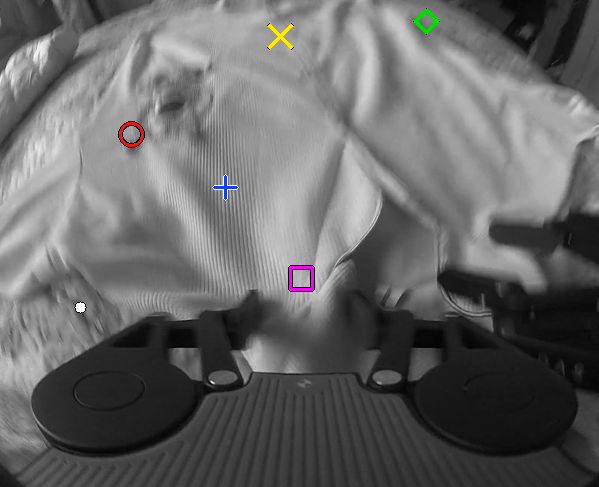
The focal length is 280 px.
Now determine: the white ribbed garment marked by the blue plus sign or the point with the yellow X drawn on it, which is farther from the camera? The point with the yellow X drawn on it
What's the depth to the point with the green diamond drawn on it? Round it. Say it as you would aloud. Forty-three centimetres
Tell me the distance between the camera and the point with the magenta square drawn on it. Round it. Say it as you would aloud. Eighteen centimetres
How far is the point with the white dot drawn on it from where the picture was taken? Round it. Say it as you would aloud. Sixteen centimetres
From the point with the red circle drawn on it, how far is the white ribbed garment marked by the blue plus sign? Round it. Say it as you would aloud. Fourteen centimetres
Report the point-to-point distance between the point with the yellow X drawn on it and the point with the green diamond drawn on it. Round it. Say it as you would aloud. Thirty-five centimetres
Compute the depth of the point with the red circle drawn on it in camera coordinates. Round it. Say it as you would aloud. Twenty-four centimetres
